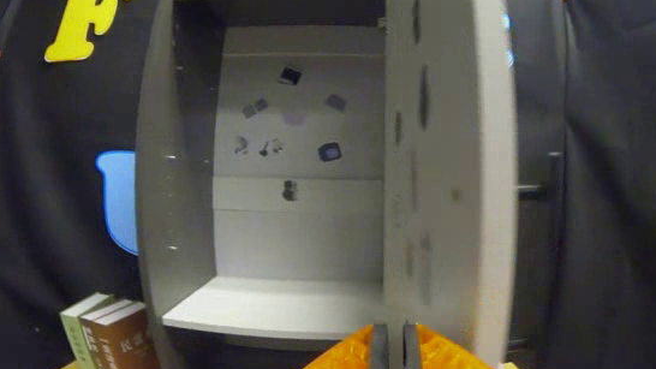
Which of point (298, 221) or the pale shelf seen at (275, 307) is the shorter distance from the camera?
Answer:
The closer one is the pale shelf seen at (275, 307).
